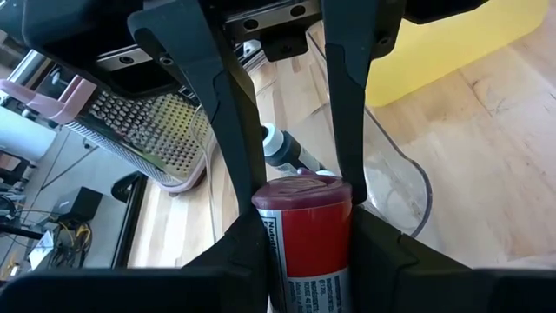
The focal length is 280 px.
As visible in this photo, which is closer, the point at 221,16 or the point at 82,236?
the point at 221,16

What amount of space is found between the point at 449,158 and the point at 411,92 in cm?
8.8

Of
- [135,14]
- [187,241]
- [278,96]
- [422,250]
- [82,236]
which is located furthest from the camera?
[82,236]

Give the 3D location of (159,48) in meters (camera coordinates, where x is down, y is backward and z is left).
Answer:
(-0.041, -0.102, 0.044)

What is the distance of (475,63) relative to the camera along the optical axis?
0.27 metres

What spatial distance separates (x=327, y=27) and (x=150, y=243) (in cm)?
46.0

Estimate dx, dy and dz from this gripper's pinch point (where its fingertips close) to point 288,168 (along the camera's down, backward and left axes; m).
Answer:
(-0.011, -0.152, 0.002)

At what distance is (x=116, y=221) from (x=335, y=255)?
2.85 meters

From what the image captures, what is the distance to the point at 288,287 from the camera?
0.08 metres

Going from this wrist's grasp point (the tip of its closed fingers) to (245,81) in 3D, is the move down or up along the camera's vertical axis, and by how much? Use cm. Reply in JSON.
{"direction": "up", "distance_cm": 5.2}

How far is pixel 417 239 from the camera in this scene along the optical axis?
0.23m

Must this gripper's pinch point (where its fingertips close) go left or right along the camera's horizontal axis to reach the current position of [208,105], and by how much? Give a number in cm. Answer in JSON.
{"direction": "left", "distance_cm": 3.5}

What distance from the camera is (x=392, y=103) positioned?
303mm

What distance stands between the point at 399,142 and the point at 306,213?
23.4 cm

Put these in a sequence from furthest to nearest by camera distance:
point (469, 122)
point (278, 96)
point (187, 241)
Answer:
1. point (278, 96)
2. point (187, 241)
3. point (469, 122)

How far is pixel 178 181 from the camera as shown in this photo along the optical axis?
1.400 feet

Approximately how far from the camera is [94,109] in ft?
1.12

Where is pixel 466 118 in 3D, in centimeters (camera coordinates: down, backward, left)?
(-3.6, -25.0, -16.6)

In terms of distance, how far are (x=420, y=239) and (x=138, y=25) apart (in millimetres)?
236

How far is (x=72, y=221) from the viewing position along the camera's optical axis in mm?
2805

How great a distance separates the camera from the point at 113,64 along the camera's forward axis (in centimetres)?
12.8

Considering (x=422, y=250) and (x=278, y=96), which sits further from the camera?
(x=278, y=96)

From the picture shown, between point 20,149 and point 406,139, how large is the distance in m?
6.05

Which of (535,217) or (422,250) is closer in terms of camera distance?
(422,250)

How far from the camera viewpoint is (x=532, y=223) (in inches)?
7.50

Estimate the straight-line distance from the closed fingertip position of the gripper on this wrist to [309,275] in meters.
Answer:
0.04

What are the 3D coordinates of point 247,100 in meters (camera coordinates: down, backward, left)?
(-0.023, -0.111, 0.013)
